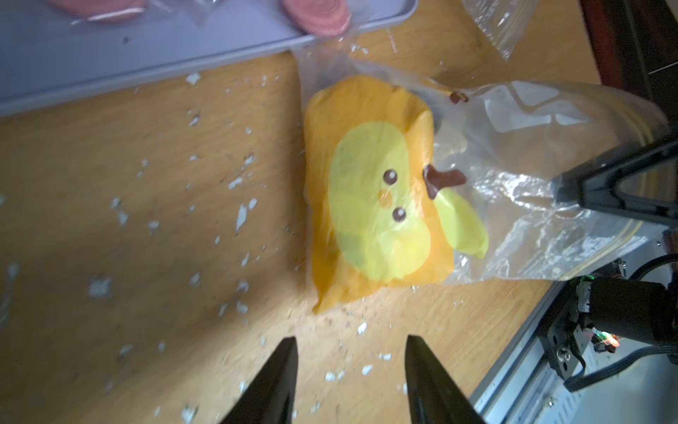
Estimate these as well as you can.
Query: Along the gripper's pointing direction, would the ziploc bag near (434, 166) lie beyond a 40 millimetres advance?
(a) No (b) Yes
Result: (b) Yes
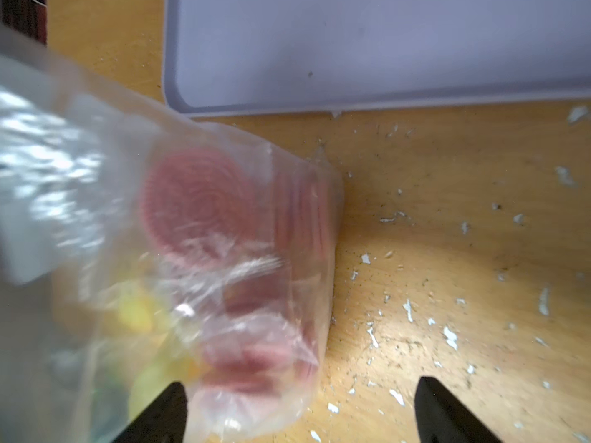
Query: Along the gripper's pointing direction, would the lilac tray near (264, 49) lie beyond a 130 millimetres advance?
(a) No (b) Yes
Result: (b) Yes
